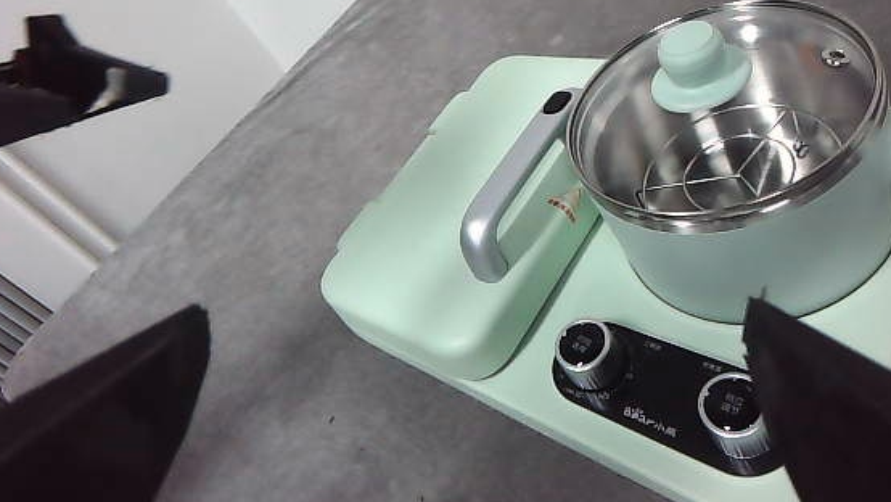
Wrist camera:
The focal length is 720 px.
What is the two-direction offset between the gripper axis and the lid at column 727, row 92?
To line the gripper up with the lid at column 727, row 92 in its own frame, it should move 12.0 centimetres to the right and 2.7 centimetres down.

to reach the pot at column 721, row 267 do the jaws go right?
yes

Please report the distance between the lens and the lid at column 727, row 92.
It's about 34.7 centimetres away.

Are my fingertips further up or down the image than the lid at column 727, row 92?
The fingertips are further down in the image.

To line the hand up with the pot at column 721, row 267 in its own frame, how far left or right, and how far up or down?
Move 11.7 centimetres to the right and 10.6 centimetres down.

